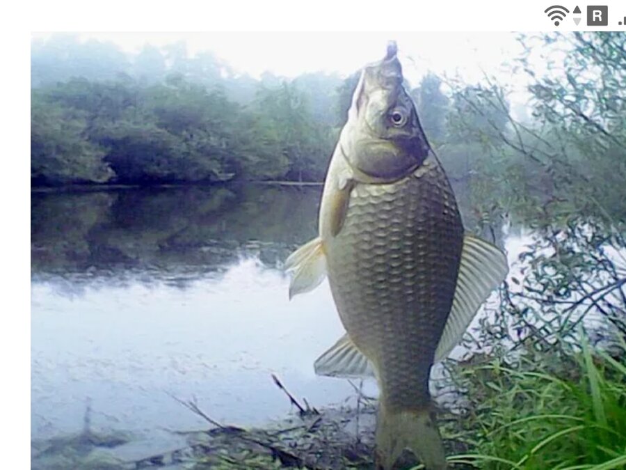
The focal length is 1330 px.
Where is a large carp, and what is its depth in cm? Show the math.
Pixel: (396, 260)
Endpoints: (389, 46), (429, 467)
Span in pixels = √((429 - 389)² + (467 - 46)²) = 423 px
Actual span ≈ 29.0 cm
Depth = focal length · actual span / span in pixels = 1330 · 29.0 / 423 = 91.2 cm
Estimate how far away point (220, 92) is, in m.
0.922
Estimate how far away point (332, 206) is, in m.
0.902
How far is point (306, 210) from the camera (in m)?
0.910
